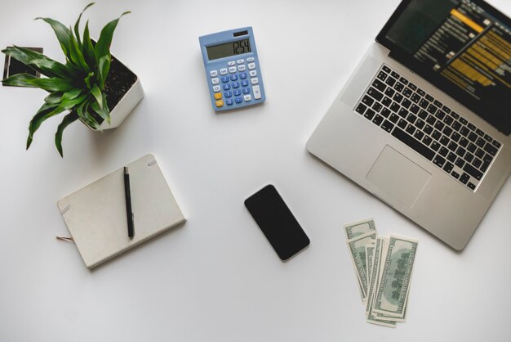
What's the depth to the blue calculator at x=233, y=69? 101.7 cm
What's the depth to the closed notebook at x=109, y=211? 101.2 cm
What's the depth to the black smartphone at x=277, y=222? 101.5 cm
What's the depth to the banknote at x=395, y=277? 101.9 cm
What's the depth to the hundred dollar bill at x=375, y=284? 101.6 cm
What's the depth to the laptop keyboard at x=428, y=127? 100.7 cm
